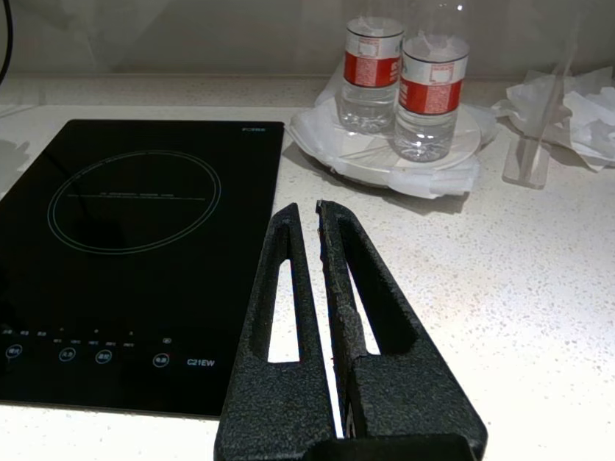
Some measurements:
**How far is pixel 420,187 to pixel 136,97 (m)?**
0.436 metres

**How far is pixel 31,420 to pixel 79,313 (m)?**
0.092 metres

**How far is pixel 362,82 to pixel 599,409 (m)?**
0.374 metres

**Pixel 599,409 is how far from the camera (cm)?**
34.6 centimetres

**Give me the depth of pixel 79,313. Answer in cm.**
39.0 centimetres

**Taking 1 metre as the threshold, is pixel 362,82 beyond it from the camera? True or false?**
false

